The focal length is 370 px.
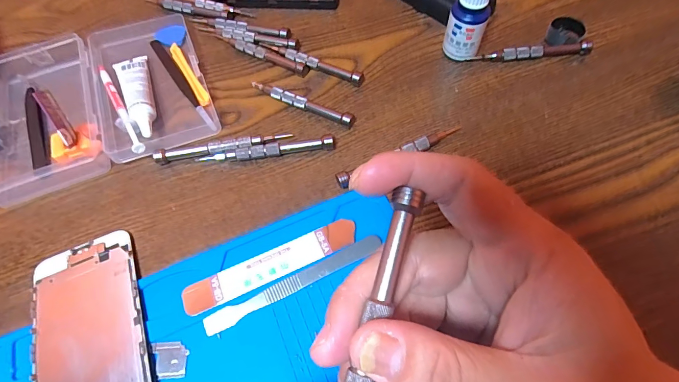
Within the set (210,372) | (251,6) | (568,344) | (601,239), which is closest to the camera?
(568,344)

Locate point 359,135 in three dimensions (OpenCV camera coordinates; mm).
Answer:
(16, -44, 293)

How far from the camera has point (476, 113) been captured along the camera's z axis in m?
0.294

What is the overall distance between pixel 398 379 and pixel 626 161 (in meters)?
0.258

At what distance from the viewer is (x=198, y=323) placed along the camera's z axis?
0.227m

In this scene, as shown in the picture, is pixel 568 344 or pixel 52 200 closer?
pixel 568 344

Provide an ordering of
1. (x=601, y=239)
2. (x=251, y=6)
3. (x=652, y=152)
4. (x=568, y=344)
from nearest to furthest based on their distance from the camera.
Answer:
(x=568, y=344), (x=601, y=239), (x=652, y=152), (x=251, y=6)

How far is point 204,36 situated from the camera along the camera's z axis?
352 mm

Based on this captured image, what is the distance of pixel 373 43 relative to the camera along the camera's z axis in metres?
0.339

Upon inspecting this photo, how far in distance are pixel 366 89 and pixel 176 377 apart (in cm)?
24.8

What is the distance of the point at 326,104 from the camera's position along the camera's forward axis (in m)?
0.307

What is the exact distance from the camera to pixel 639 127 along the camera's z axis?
280 mm

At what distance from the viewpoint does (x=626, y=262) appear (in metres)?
0.234

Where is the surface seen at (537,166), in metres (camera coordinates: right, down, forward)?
(0.145, -0.018, 0.269)

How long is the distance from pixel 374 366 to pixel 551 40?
1.090ft

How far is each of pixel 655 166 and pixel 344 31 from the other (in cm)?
27.3

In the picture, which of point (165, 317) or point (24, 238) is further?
point (24, 238)

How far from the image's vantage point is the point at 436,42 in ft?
1.101

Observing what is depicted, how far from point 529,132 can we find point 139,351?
307mm

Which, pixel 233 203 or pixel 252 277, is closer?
pixel 252 277

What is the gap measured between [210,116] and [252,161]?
5.6 cm

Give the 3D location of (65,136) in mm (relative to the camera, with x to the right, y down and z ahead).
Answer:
(-204, -40, 273)

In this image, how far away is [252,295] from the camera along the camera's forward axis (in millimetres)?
234
